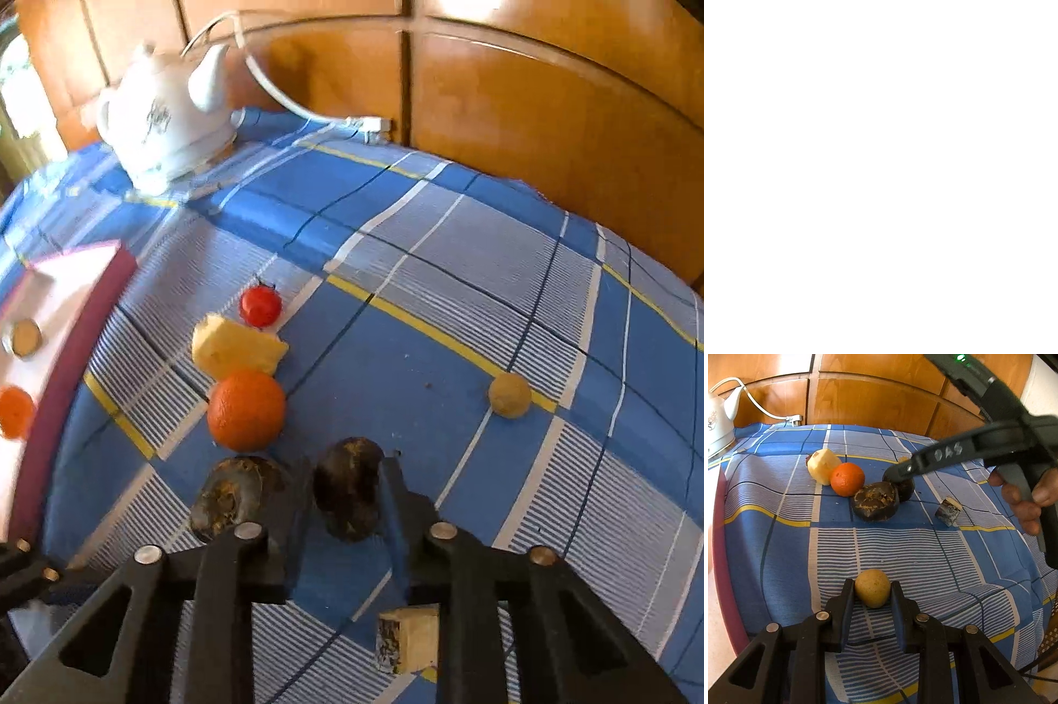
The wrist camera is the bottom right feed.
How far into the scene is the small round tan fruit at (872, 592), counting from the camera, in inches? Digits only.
4.0
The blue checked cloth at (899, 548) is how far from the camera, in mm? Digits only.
157
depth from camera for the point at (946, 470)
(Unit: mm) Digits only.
333
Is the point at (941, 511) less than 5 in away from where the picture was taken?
nope
